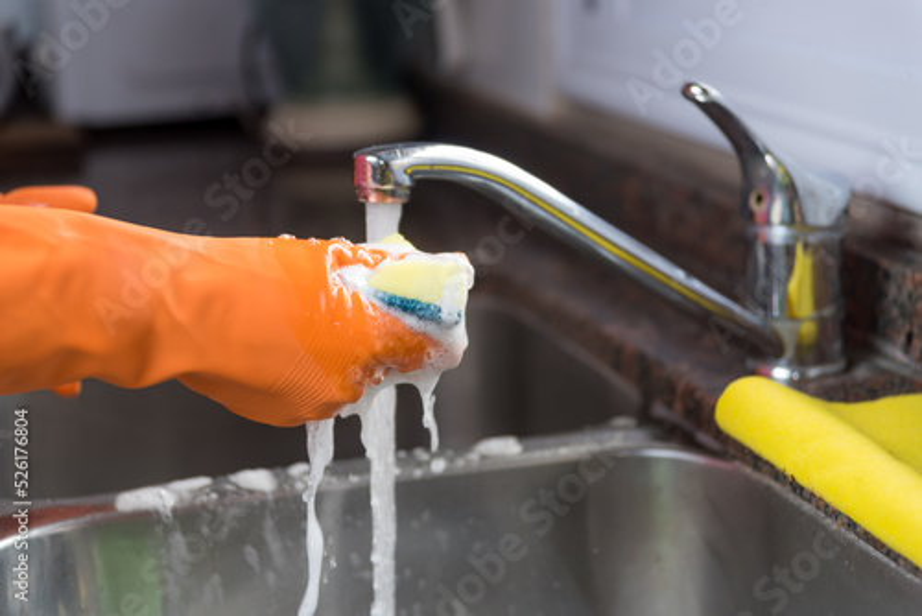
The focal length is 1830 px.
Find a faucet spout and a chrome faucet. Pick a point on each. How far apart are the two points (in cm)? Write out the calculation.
Faucet spout: pixel (554, 218), depth ≈ 88.5 cm
Chrome faucet: pixel (771, 213), depth ≈ 93.6 cm
Gap across the image ≈ 11.4 cm
Depth gap = 93.6 - 88.5 = 5.1 cm
Total distance = sqrt(gap across the image^2 + depth gap^2) = sqrt(11.4^2 + 5.1^2) = 12.5 cm
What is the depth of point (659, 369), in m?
1.02
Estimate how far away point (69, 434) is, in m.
1.17
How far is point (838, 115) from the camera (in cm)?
104.0
